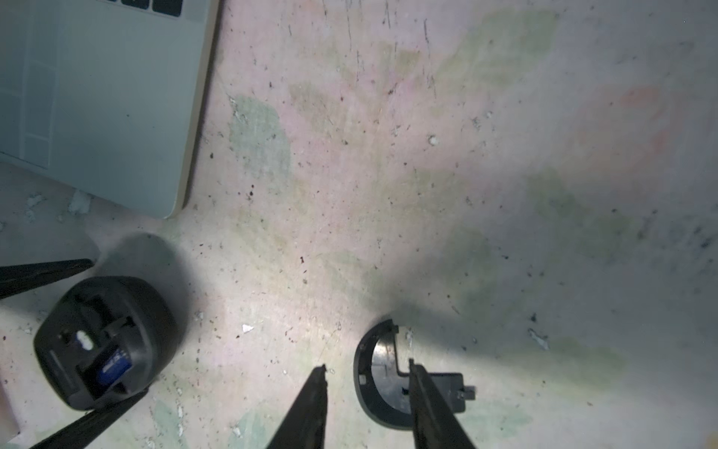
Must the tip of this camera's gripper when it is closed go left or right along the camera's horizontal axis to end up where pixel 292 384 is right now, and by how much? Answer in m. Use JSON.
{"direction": "left", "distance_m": 0.041}

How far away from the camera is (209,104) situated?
0.137 metres

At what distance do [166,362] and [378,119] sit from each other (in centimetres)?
17.1

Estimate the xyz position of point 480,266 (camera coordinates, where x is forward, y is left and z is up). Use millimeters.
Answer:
(119, -56, -15)

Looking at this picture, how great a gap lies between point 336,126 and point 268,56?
0.049 meters

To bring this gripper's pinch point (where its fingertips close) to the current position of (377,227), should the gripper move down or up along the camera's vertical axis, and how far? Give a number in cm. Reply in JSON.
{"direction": "up", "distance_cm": 5.3}

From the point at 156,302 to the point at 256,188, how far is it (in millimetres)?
85

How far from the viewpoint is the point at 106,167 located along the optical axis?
146mm

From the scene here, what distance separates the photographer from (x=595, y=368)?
0.373 feet

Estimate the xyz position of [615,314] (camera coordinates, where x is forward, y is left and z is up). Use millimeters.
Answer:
(111, -111, -33)

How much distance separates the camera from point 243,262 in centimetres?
14.2

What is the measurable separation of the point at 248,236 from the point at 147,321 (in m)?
0.066

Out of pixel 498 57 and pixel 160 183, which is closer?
pixel 498 57

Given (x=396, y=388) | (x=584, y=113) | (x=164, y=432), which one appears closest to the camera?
(x=584, y=113)

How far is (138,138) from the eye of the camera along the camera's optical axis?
141mm

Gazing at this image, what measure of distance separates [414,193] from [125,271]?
18.1 centimetres

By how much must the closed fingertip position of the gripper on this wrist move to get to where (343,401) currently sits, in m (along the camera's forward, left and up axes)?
(0.043, 0.011, -0.036)

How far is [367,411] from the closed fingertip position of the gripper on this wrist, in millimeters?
47

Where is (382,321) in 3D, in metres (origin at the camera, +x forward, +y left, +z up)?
(0.130, -0.010, -0.043)

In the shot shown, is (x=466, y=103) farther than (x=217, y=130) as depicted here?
No

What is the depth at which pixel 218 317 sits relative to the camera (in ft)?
0.486

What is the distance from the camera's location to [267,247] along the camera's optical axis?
0.138 metres

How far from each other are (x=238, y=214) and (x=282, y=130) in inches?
1.95

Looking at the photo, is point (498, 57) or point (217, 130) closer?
point (498, 57)

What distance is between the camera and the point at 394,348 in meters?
0.129

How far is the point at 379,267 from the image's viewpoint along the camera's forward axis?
0.420 feet

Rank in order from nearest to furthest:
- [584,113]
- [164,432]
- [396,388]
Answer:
[584,113] → [396,388] → [164,432]
